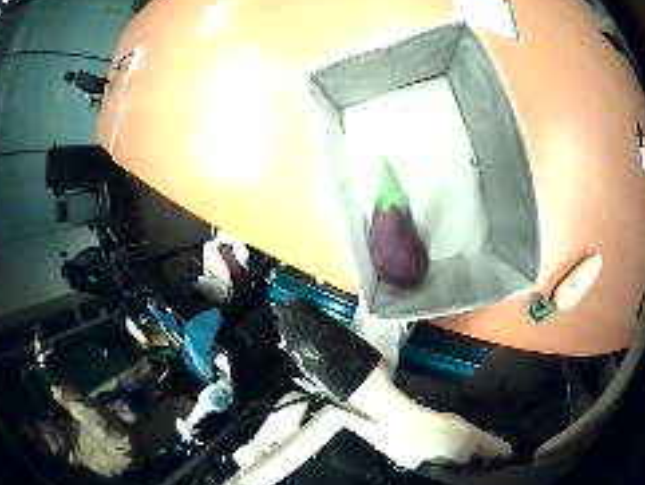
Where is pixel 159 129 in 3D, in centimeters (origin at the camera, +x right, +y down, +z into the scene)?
(-68.0, -45.4, 57.8)

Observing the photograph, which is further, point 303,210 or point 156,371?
point 156,371

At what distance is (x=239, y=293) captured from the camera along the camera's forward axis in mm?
1253

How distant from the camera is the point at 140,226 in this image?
2635 mm

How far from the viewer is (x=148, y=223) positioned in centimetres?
249.4

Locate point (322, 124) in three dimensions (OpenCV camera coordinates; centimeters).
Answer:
(0.3, -15.3, 23.3)

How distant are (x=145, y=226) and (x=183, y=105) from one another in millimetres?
3180

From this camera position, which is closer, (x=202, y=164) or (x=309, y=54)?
(x=309, y=54)

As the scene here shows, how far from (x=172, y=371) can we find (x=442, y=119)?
1.276 meters

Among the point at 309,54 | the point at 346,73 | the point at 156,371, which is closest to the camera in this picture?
the point at 346,73

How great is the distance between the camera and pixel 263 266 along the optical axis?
1258mm

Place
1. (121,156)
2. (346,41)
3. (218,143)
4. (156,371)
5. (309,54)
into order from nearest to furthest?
(346,41) → (309,54) → (218,143) → (156,371) → (121,156)

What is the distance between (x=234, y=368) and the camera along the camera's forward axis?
56.5cm

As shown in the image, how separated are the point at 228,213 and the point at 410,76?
0.534 m

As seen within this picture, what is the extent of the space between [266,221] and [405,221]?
324mm

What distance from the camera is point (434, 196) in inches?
12.99

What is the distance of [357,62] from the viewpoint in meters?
0.192

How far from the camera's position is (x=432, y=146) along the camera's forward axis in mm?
307

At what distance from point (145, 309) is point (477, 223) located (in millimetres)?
1347

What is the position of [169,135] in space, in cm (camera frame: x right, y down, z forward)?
(-58.1, -39.6, 55.6)

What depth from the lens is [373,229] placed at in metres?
0.319

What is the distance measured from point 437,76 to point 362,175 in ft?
0.797

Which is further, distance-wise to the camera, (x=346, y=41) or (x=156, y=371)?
(x=156, y=371)
